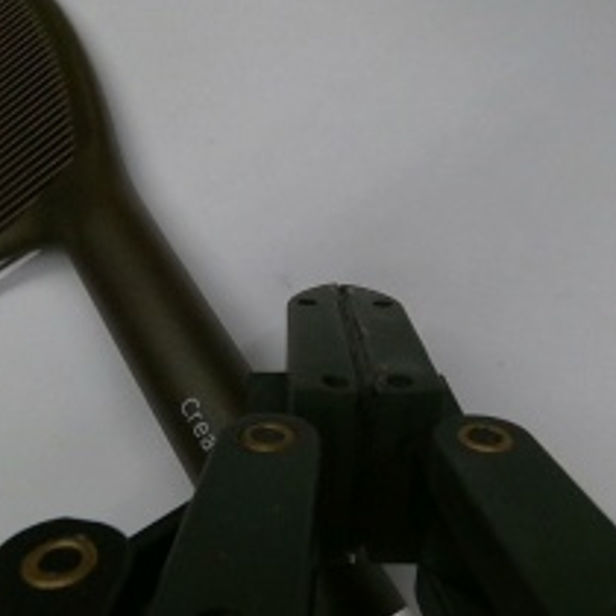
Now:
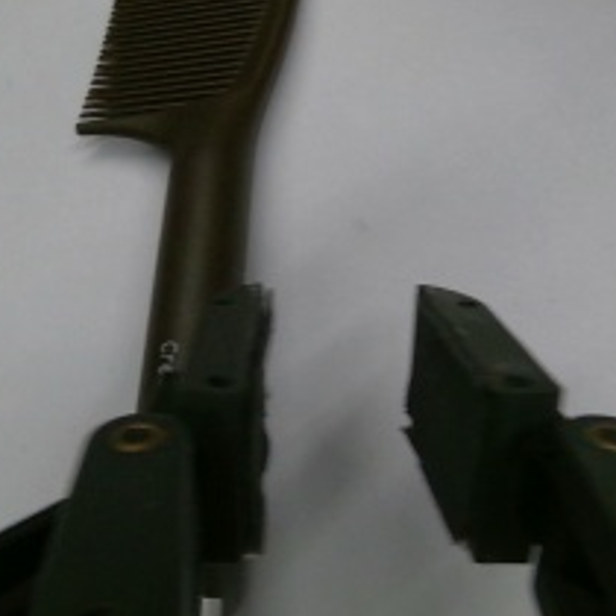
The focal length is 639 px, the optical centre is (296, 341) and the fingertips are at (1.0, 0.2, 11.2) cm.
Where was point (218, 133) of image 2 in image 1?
[96, 190]
